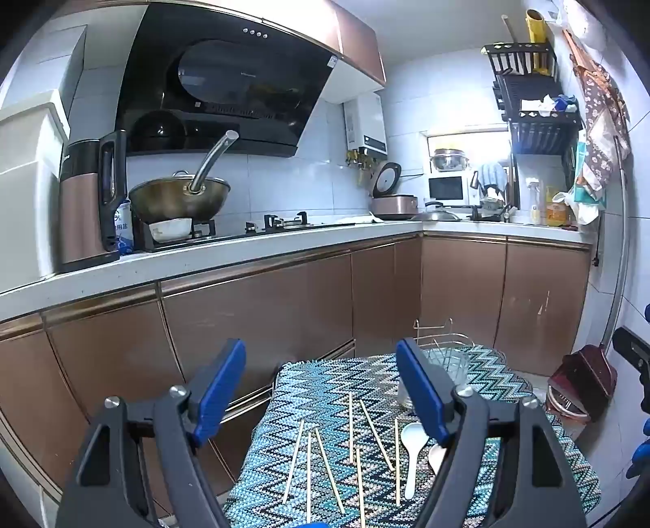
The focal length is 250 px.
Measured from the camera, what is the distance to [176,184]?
0.51m

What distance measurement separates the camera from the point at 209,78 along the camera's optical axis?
1.905 ft

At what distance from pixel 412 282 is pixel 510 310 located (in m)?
0.53

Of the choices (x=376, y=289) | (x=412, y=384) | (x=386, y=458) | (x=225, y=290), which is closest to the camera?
(x=412, y=384)

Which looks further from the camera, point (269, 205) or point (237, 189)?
point (269, 205)

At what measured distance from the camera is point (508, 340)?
0.95 meters

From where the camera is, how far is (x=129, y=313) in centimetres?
35.1

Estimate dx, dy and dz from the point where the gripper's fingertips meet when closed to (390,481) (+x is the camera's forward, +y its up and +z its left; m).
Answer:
(0.140, -0.283, -0.104)

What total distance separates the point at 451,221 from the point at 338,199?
751 mm

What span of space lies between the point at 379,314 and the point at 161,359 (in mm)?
787

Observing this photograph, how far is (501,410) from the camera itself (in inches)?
2.53

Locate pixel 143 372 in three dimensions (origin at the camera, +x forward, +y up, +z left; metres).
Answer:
(0.370, -0.195, 0.351)

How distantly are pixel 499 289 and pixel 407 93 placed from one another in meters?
1.61

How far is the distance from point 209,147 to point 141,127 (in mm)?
324

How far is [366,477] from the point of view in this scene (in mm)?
287

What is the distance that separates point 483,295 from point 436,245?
1.139 feet

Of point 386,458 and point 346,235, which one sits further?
point 346,235

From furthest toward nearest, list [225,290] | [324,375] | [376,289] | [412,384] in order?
1. [376,289]
2. [324,375]
3. [225,290]
4. [412,384]

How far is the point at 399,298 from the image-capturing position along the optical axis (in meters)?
1.09

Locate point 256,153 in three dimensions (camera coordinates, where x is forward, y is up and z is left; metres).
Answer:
(1.072, 0.578, 0.312)

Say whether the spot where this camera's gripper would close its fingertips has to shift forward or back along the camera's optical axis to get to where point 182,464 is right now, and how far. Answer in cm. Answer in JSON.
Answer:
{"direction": "back", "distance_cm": 8.5}

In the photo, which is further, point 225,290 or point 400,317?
point 400,317

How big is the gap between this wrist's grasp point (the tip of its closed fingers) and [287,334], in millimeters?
529

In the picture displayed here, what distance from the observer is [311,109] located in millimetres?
1029

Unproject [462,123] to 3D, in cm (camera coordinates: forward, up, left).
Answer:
(133.1, 107.2, -100.2)

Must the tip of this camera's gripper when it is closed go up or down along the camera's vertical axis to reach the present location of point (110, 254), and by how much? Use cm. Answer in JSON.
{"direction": "up", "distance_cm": 7.2}

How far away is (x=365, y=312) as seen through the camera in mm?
890
